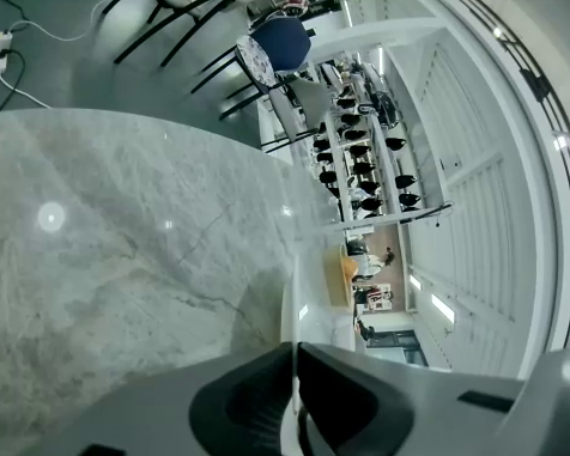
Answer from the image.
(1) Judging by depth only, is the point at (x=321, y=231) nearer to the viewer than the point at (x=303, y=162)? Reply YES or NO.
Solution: YES
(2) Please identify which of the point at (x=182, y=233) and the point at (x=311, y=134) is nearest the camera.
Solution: point at (x=182, y=233)
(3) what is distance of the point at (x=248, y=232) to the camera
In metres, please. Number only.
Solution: 0.17
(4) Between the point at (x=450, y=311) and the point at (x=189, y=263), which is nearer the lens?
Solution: point at (x=189, y=263)
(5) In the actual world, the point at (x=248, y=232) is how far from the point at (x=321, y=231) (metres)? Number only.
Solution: 0.32
